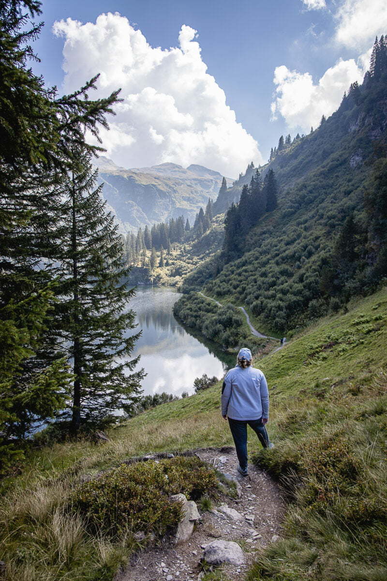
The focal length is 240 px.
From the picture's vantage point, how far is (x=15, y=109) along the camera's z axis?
3.68m

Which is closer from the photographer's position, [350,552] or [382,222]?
[350,552]

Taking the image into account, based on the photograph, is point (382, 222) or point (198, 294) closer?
point (382, 222)

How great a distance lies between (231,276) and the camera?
194ft

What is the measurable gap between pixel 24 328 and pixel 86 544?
2824 millimetres

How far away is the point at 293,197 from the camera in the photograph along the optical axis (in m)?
73.2

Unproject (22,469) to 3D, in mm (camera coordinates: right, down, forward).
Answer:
(-4450, 4652, 6293)

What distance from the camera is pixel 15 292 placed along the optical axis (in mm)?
5199

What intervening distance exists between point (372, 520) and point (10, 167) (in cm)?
789

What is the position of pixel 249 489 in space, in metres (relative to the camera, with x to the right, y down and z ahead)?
(1.03, 3.67, 4.45)

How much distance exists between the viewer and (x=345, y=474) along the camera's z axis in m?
3.40

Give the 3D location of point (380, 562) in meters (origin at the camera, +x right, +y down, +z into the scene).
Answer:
(1.50, 2.17, 1.93)

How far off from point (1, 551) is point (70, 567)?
0.76 meters

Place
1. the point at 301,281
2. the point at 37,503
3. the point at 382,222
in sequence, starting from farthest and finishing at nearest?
the point at 301,281 > the point at 382,222 > the point at 37,503

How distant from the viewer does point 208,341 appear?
41.4m

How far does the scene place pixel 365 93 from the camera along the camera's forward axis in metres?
77.6

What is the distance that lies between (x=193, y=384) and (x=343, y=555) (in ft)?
87.6

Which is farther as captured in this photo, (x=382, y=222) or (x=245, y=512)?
(x=382, y=222)

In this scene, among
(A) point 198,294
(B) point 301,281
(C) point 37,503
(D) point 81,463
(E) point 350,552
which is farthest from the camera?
(A) point 198,294

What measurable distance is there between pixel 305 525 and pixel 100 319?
9242 mm

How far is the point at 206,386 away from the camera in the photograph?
24766 millimetres

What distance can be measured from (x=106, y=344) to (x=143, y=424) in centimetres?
594

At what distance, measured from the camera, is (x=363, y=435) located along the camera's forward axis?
13.6ft
